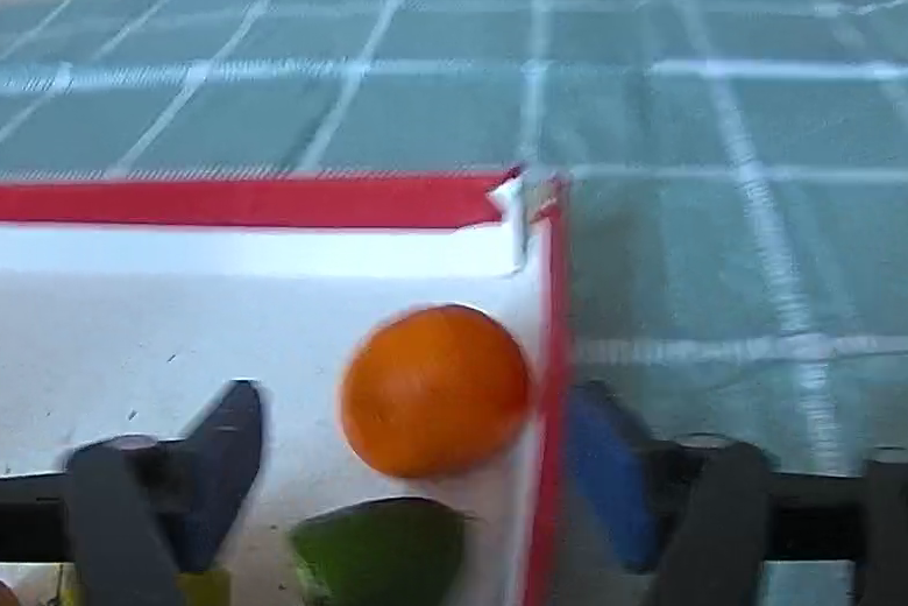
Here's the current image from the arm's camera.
### Planning a pinch grasp: is the tangerine seen at [433, 388] narrower than the 1.3 inches finger gap?
A. No
B. Yes
A.

### The green fruit seen at [381, 564] and the tangerine seen at [433, 388]: which of them is farther from the lens?
A. the green fruit
B. the tangerine
B.

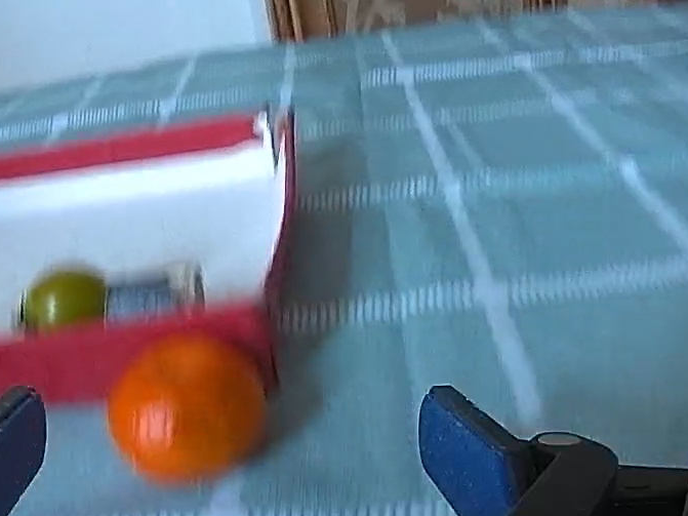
### Planning a pinch grasp: is the orange seen at [188, 405] narrower than the 2.6 inches finger gap?
A. No
B. Yes
B.

### The bench seen at [601, 231] and the orange seen at [188, 405]: which of them is farther from the lens?
A. the orange
B. the bench
B.

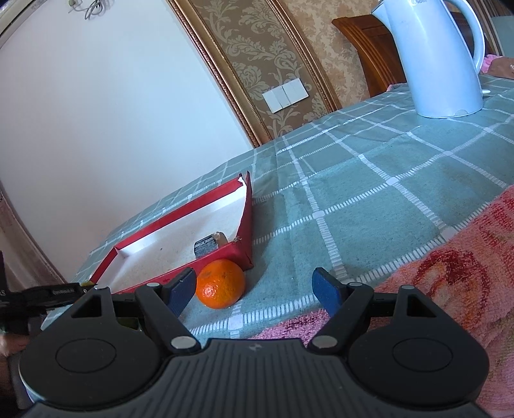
### Planning a pinch grasp: is the round orange mandarin seen at [220, 283] narrower than the 1 inch finger gap?
A. Yes
B. No
B.

### The pink patterned towel seen at [450, 273] and the round orange mandarin seen at [220, 283]: which of them is farther from the lens?
A. the round orange mandarin
B. the pink patterned towel
A.

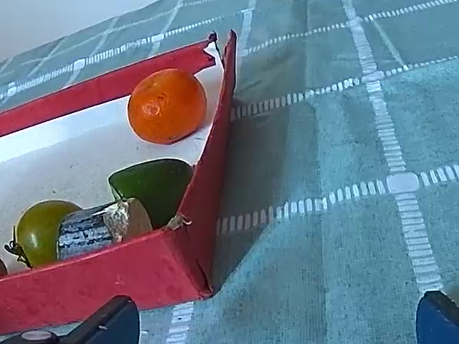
### The tray seen at [22, 301] and the orange seen at [167, 106]: which of them is farther from the lens?
A. the tray
B. the orange
B.

